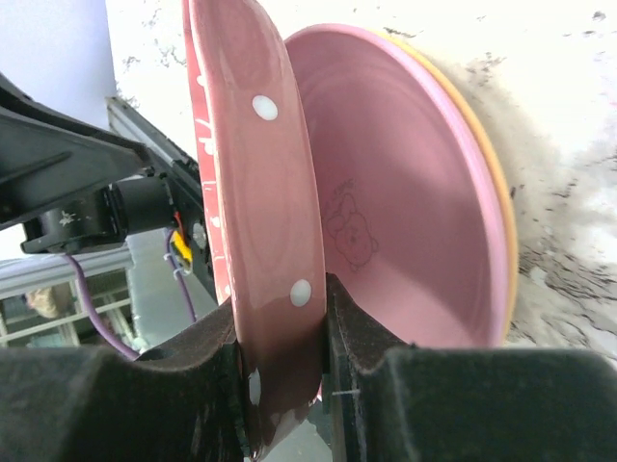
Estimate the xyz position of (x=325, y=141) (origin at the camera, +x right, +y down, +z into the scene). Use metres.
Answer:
(0.007, -0.050, 0.203)

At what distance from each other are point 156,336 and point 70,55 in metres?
0.513

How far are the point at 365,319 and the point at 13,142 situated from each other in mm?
218

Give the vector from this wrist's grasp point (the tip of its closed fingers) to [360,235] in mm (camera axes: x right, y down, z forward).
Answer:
(32, -19, 52)

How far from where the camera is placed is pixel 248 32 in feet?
0.327

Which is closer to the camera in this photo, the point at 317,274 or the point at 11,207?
the point at 317,274

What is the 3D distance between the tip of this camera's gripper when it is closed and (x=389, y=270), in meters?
0.062

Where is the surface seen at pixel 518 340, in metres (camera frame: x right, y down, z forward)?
(0.089, 0.046, 0.161)

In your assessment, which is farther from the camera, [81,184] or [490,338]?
[81,184]

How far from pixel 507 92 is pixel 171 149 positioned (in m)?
0.389

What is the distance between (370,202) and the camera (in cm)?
19.0

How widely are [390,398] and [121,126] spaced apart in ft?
2.172

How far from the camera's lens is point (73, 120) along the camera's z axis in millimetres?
239

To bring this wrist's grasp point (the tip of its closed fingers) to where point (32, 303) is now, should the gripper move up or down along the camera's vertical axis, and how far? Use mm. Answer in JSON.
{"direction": "down", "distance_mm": 369}

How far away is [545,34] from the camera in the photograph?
0.127 m

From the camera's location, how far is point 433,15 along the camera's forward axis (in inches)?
6.16

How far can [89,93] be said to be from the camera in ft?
1.965

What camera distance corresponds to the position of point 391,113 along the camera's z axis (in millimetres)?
159

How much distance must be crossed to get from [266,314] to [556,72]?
0.411 ft

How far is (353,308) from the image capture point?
0.106 m

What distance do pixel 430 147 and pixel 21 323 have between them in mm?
2768

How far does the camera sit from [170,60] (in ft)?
1.255

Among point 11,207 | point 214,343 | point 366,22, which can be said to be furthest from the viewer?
point 11,207

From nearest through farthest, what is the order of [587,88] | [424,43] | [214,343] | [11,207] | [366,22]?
[214,343], [587,88], [424,43], [366,22], [11,207]

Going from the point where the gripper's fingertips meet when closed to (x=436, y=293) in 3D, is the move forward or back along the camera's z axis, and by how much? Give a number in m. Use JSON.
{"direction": "forward", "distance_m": 0.024}

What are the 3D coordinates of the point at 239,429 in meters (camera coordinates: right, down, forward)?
(-0.017, 0.045, 0.086)

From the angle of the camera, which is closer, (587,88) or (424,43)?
(587,88)
